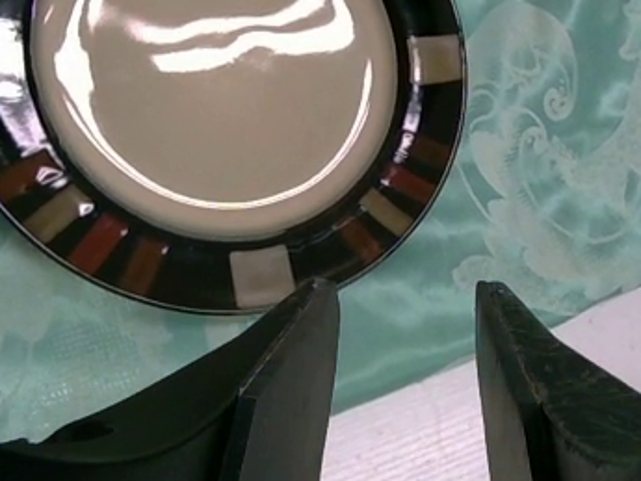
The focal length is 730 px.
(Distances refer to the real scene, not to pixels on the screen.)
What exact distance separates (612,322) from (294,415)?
0.342m

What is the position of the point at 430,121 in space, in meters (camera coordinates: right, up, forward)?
(0.054, 0.058, 0.350)

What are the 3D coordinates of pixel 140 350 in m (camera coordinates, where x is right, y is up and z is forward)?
(-0.075, -0.046, 0.323)

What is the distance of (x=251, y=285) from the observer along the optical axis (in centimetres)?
32.1

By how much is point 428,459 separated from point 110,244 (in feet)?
0.609

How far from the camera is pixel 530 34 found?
385 mm

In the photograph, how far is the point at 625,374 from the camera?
405 millimetres

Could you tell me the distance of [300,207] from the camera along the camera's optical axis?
1.109ft

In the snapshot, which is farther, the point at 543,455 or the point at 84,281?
the point at 84,281

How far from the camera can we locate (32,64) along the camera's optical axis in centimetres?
30.7

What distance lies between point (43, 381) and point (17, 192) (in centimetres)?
7.7

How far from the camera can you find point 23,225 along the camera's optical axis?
0.963 ft

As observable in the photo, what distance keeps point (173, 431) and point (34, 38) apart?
0.884ft

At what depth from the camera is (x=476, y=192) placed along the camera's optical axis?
373 mm

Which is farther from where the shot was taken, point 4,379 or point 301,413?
point 4,379

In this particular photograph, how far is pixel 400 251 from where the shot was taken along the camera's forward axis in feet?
1.170

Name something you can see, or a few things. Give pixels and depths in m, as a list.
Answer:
- plate (199, 51): 0.329 m

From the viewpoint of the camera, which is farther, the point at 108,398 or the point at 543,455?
the point at 108,398
